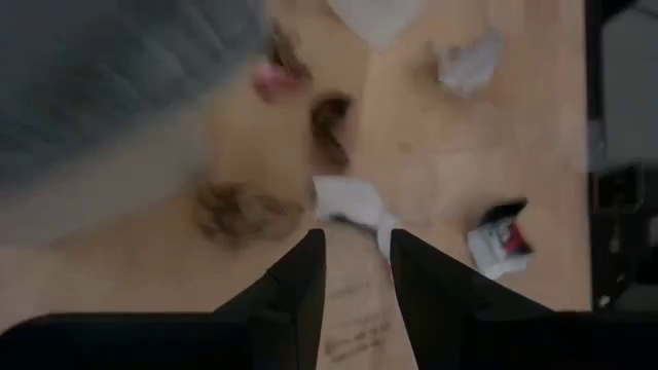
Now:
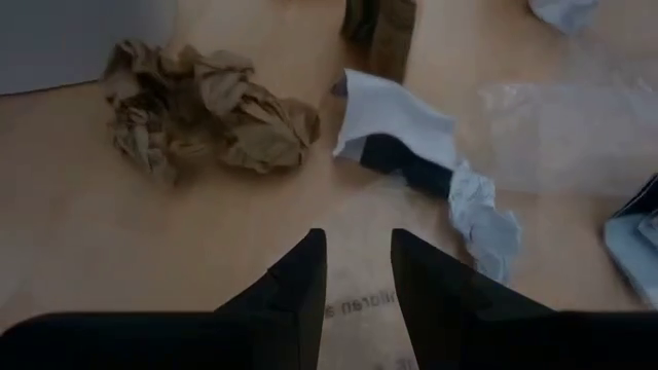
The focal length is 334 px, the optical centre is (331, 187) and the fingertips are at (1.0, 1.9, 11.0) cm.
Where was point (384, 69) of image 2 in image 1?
[339, 166]
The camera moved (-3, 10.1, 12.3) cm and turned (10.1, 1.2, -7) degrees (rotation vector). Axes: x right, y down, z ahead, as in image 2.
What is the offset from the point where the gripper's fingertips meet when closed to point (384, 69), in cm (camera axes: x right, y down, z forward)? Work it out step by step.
In image 1: (339, 166)
Lens distortion: small
Without the rotation = (339, 166) rotated by (-10.1, -1.2, 7) degrees = (331, 226)
Shift in y = 226 − 69 = 157 px
Pixels from centre = 226 − 187 = 39 px
Depth = (focal length × move down − pixels from centre × move ahead) ÷ shift = (334 × 10.1 − 39 × 12.3) ÷ 157 = (3373.4 − 479.7) ÷ 157 = 2893.7 ÷ 157 = 18.4 cm
Right of the camera = (x − centre x) × depth ÷ focal length = (384 − 331) × 18.4 ÷ 334 = 2.9 cm
Down from the camera = (y − centre y) × depth ÷ focal length = (69 − 187) × 18.4 ÷ 334 = -6.5 cm
Offset = (right, down, depth) − fingertips = (2.9, -6.5, 18.4) − (1.0, 1.9, 11.0) = (1.9, -8.4, 7.4) cm
Would the fingertips close on that exact spot? no
